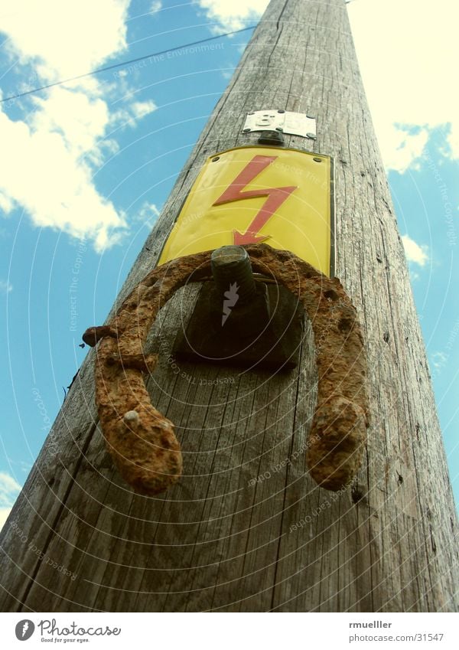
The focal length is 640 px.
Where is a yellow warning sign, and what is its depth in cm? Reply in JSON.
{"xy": [259, 204], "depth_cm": 45.9}
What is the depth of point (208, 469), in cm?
33.6
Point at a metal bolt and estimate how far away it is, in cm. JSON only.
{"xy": [233, 272], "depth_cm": 35.4}
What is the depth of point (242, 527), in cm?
31.8
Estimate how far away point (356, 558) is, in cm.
31.0
